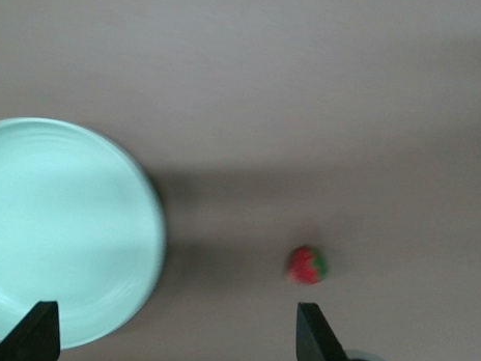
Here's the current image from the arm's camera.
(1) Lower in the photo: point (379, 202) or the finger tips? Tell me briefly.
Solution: In the photo, the finger tips appear lower than point (379, 202).
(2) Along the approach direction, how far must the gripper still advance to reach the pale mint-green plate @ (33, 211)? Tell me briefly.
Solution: To be level with the pale mint-green plate @ (33, 211), the gripper must still advance 18.1 centimetres.
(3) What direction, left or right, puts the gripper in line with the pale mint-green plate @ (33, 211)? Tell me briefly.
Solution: To bring the tool in line with the pale mint-green plate @ (33, 211), nudge it left.
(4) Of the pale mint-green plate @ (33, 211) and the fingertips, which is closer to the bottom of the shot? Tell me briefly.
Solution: The fingertips are nearer the bottom of the shot than the pale mint-green plate @ (33, 211).
